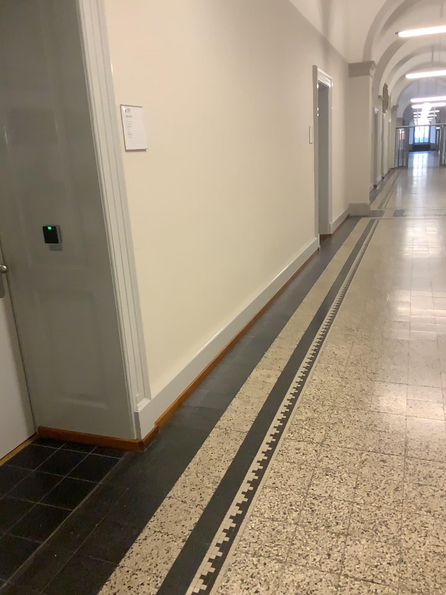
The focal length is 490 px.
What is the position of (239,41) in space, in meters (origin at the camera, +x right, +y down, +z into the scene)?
(0.14, -2.02, 4.01)

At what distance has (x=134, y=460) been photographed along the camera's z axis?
2508 millimetres

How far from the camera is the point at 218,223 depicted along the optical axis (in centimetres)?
371

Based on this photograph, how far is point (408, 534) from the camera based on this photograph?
1.94 metres

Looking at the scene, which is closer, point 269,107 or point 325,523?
point 325,523

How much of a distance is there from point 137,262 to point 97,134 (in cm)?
68

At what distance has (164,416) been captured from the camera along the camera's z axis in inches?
114

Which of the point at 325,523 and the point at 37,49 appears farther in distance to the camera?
the point at 37,49

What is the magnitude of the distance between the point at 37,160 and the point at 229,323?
6.95 ft

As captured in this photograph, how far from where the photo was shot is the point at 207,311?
3584 mm

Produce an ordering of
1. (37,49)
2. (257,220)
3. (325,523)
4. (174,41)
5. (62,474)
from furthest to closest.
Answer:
1. (257,220)
2. (174,41)
3. (62,474)
4. (37,49)
5. (325,523)

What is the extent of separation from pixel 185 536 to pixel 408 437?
1276 millimetres

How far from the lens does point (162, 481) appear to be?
7.66 ft

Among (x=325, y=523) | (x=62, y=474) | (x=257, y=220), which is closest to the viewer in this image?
(x=325, y=523)

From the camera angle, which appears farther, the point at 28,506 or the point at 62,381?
the point at 62,381

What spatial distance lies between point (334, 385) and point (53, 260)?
6.14 ft

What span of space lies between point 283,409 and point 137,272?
3.86ft

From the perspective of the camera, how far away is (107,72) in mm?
2250

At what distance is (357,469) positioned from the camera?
7.66 feet

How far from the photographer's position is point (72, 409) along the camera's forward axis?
8.96 feet

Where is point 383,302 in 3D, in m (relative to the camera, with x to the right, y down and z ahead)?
(1.53, 0.11, 4.68)

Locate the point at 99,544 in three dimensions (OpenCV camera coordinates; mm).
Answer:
(-490, 1015, 1982)

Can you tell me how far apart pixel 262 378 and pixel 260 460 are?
3.06ft
